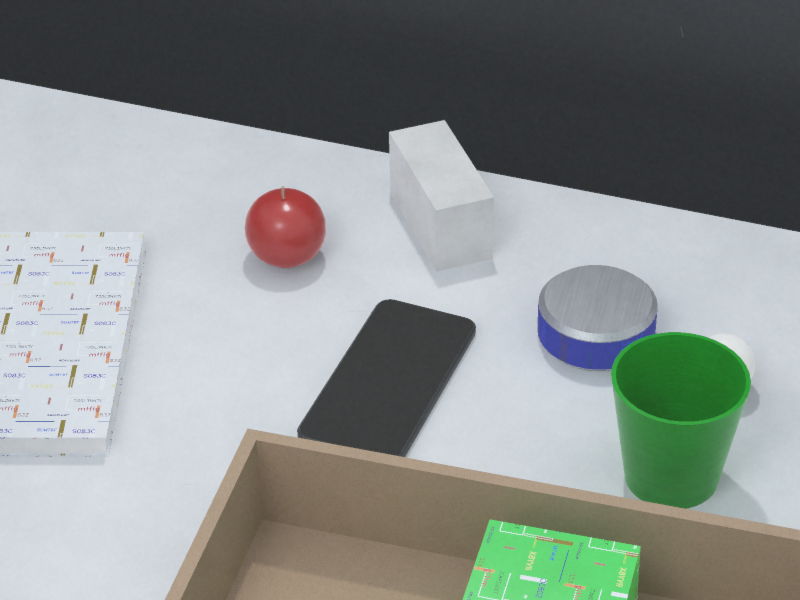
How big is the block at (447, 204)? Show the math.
Actual size ≈ 12.1 cm
Endpoints: (404, 129), (480, 260)
Size in pixels = sqrt((480 - 404)^2 + (260 - 129)^2) = 151 px
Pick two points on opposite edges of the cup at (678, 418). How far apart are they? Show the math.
Actual size ≈ 7.8 cm
Endpoints: (615, 406), (735, 430)
Size in pixels = sqrt((735 - 615)^2 + (430 - 406)^2) = 122 px
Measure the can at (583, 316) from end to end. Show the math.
Actual size ≈ 8.3 cm
Endpoints: (538, 315), (656, 320)
Size in pixels = sqrt((656 - 538)^2 + (320 - 315)^2) = 118 px
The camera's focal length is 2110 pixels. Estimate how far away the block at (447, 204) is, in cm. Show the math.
Depth = focal length * actual size / size in pixels = 2110 * 12.1 / 151 = 169.1 cm
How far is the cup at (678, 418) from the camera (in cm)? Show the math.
Depth = focal length * actual size / size in pixels = 2110 * 7.8 / 122 = 134.9 cm
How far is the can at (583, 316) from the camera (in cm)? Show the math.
Depth = focal length * actual size / size in pixels = 2110 * 8.3 / 118 = 148.4 cm
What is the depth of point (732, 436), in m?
1.37
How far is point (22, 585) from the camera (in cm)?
135.1
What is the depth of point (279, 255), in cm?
156.6
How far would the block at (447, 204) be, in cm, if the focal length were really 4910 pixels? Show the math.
Depth = focal length * actual size / size in pixels = 4910 * 12.1 / 151 = 393.5 cm
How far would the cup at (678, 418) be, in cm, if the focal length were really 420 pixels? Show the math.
Depth = focal length * actual size / size in pixels = 420 * 7.8 / 122 = 26.9 cm
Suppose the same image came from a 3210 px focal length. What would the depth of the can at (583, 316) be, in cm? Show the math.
Depth = focal length * actual size / size in pixels = 3210 * 8.3 / 118 = 225.8 cm
